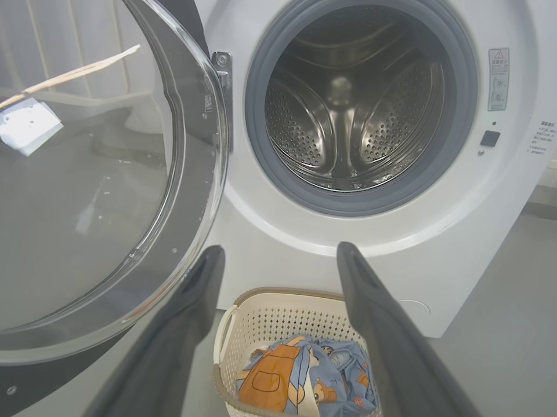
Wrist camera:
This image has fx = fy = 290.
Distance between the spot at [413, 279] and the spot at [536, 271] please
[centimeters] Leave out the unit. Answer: 64
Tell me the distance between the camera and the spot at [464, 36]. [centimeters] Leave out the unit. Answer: 33
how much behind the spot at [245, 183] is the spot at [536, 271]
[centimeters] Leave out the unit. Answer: 37
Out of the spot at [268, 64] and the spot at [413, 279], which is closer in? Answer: spot at [268, 64]
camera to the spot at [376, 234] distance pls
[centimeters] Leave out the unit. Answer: 50
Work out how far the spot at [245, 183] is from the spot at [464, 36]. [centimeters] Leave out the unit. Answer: 36
